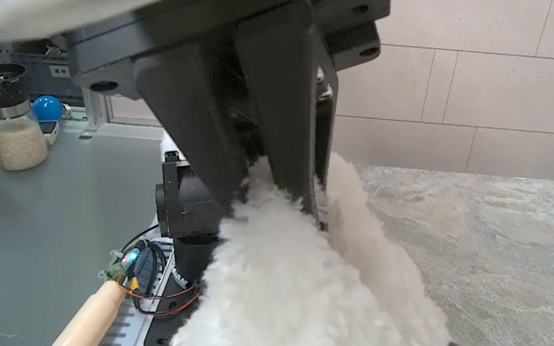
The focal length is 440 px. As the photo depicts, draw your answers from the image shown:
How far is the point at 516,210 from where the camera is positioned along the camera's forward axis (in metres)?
0.609

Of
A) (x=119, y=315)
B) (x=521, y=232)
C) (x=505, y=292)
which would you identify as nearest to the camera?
(x=119, y=315)

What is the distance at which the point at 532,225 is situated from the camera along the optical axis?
58.7 cm

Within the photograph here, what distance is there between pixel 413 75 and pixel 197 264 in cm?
43.9

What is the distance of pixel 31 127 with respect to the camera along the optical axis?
630mm

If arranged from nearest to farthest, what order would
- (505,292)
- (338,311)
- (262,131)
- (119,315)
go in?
1. (338,311)
2. (262,131)
3. (119,315)
4. (505,292)

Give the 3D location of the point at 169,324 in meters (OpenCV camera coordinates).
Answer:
(-0.101, 0.135, 0.446)

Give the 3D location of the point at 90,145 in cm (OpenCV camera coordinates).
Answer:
(-29.1, -4.4, 71.0)

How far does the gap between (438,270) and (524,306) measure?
0.319 feet

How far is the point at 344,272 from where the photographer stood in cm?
10.5

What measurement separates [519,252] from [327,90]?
0.508 meters

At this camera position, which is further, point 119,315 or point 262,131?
point 119,315

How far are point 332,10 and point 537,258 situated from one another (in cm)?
53.0

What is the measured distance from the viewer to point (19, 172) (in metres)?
0.646

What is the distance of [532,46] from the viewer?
63.9 centimetres

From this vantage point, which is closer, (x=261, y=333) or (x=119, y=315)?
(x=261, y=333)

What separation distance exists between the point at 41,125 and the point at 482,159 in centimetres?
73.4

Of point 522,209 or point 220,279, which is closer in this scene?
point 220,279

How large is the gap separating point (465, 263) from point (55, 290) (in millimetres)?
462

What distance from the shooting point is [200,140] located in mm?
123

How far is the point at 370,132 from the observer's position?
743mm

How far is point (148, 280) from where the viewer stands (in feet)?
1.572

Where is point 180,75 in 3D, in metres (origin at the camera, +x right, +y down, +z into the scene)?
(-0.026, -0.025, 0.119)
